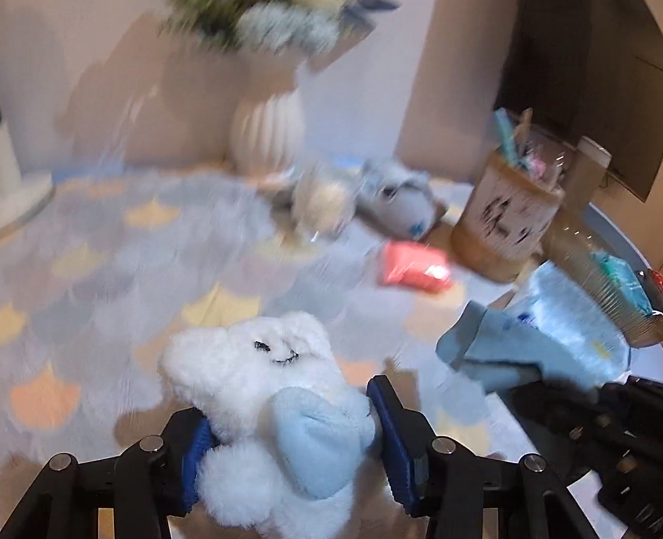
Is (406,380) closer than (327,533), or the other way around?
(327,533)

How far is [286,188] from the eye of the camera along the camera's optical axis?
33.9 centimetres

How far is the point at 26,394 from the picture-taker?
12.4 cm

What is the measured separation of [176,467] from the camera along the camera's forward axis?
0.062 metres

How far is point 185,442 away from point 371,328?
17.7cm

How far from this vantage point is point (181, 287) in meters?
0.225

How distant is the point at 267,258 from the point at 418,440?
215mm

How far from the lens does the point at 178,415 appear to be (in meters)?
0.083

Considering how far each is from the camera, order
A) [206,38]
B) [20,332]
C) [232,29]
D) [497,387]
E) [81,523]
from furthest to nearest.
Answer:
[206,38]
[232,29]
[20,332]
[497,387]
[81,523]

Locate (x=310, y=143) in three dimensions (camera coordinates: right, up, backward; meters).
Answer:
(-0.029, 0.192, -0.467)

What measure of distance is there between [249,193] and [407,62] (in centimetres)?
32.6

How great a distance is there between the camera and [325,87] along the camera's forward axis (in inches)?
16.35

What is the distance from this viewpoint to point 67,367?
0.149 m

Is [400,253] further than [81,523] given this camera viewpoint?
Yes

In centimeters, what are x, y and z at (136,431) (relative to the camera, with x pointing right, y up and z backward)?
(-10.6, -8.8, -13.8)

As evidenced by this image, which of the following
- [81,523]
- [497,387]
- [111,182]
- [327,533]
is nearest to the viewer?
[81,523]

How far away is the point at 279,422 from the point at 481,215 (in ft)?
0.964

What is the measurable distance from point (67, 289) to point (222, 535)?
21.3cm

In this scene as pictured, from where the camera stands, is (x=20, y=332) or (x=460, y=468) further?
(x=20, y=332)

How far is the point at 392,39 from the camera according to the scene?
0.386 meters

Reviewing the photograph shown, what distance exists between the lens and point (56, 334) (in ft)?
0.536

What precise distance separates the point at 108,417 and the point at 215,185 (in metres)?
0.272

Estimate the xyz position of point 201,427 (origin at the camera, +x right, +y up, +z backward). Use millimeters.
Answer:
(-37, -45, -79)
